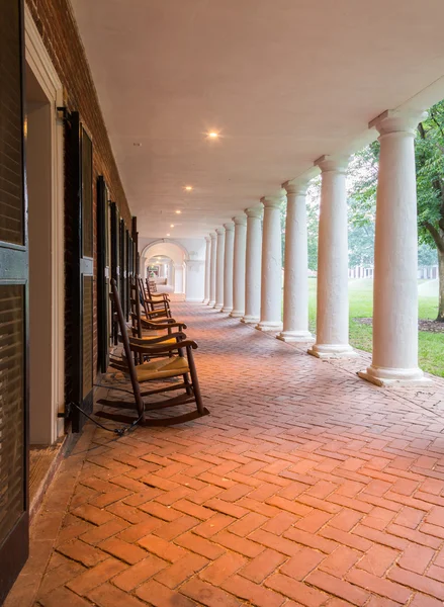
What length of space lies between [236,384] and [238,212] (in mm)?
9442

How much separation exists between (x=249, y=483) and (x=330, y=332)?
5.10m

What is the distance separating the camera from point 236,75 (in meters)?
4.56

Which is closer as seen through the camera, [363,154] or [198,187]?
[198,187]

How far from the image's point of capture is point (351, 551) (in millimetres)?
2088

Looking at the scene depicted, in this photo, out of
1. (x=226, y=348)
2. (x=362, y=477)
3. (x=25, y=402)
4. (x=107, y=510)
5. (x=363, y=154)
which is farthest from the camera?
(x=363, y=154)

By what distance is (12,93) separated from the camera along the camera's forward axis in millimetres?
1820

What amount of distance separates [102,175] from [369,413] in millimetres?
3765

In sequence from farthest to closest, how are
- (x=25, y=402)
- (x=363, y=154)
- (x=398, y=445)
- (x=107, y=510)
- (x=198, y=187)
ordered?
1. (x=363, y=154)
2. (x=198, y=187)
3. (x=398, y=445)
4. (x=107, y=510)
5. (x=25, y=402)

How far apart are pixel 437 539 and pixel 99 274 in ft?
13.1

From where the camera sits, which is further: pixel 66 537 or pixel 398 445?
pixel 398 445

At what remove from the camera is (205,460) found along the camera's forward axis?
313 cm

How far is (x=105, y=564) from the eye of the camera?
6.46 ft

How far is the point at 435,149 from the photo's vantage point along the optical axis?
36.8ft

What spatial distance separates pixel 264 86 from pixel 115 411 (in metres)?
3.37

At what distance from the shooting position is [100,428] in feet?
12.6

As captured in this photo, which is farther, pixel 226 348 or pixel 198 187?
pixel 198 187

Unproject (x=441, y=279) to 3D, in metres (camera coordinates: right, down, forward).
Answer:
(5.85, -0.63, 13.19)

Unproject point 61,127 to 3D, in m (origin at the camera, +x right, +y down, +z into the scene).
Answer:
(-1.04, -1.13, 3.20)

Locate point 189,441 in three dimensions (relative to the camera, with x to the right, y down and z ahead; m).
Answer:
(-0.23, 0.98, 3.51)

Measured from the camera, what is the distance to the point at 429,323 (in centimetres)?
1386

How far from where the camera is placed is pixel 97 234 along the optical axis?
207 inches

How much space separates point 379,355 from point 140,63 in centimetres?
395
